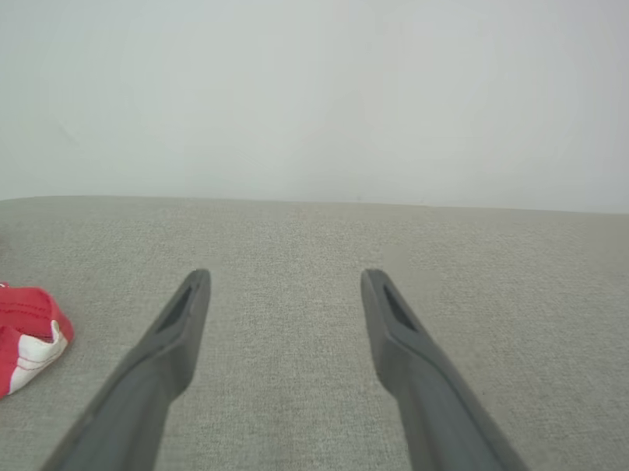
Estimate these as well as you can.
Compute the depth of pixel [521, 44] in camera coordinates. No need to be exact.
approximately 53 centimeters
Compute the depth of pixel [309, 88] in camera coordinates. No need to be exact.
approximately 52 centimeters
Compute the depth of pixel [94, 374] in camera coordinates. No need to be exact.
approximately 20 centimeters
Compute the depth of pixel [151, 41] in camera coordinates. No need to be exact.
approximately 46 centimeters
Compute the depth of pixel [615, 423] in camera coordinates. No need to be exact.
approximately 22 centimeters
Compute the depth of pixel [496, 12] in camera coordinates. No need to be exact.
approximately 51 centimeters
